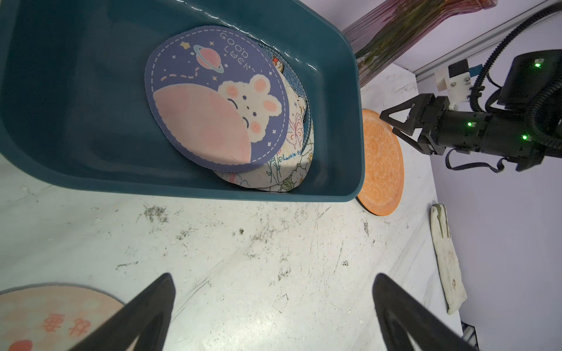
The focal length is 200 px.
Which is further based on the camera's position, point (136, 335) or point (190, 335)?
point (190, 335)

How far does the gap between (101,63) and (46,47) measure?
0.134ft

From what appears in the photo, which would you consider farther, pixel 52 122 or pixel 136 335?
pixel 52 122

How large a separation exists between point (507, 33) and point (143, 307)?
826mm

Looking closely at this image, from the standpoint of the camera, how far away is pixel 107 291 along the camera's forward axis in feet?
0.587

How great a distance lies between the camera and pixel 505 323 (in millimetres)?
521

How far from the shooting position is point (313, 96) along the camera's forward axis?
0.345 metres

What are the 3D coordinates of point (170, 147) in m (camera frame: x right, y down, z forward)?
(-0.119, -0.027, 0.220)

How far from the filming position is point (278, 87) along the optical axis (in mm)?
279

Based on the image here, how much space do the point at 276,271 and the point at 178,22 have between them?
12.76 inches

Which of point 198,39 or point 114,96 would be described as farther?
point 198,39

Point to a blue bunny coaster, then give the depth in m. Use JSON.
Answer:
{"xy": [212, 97], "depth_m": 0.229}

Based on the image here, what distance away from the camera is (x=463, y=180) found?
558mm

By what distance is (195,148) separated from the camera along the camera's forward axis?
0.219 m

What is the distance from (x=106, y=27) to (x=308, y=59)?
26.6 cm

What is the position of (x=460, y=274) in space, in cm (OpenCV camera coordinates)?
(54.2, 28.1, 58.1)

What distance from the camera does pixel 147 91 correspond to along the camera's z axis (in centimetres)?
20.6

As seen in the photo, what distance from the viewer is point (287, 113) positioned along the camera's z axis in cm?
28.4
